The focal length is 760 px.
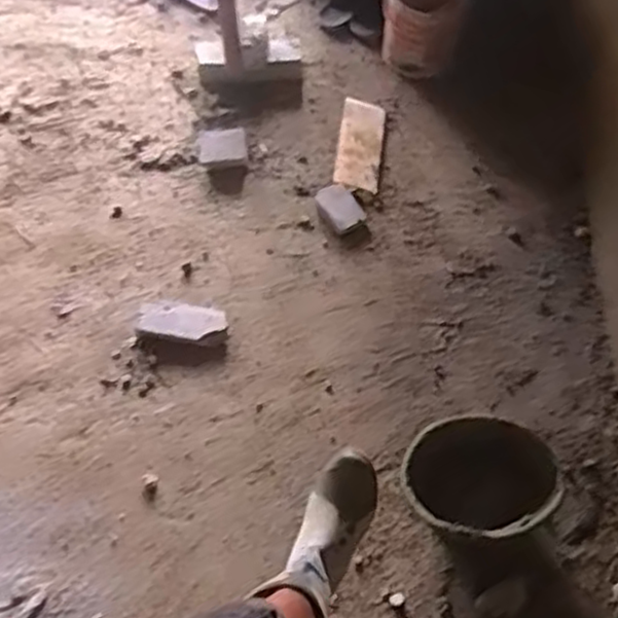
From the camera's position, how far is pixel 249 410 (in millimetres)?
1445

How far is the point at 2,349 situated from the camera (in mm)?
1519

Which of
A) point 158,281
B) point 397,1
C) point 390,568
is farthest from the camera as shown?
point 397,1

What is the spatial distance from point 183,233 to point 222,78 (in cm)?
39.7

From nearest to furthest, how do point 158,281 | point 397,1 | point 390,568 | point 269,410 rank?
point 390,568
point 269,410
point 158,281
point 397,1

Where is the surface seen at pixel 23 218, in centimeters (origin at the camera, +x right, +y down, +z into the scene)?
(-59.2, -18.5, 166.3)

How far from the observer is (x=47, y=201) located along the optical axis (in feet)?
5.54

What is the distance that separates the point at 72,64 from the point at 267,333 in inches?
32.90

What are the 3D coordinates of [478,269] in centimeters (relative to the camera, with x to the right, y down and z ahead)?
(36.2, -8.2, 160.0)

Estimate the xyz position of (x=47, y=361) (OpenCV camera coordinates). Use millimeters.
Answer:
(-498, 104, 1510)

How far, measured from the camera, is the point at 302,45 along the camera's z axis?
188.5 cm

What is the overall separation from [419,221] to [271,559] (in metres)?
0.78

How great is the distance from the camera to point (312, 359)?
1506mm

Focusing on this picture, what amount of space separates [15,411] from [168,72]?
0.87m

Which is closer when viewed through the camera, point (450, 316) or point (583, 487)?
point (583, 487)

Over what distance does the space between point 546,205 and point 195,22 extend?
0.94 metres

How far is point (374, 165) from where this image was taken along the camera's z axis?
5.613ft

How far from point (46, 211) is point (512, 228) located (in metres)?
0.99

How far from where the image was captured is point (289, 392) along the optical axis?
4.818ft

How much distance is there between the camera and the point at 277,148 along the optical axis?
1746 mm

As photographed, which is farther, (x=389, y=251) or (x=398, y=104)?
(x=398, y=104)

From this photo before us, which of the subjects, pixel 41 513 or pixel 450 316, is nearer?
pixel 41 513

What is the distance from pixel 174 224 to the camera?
5.424 ft
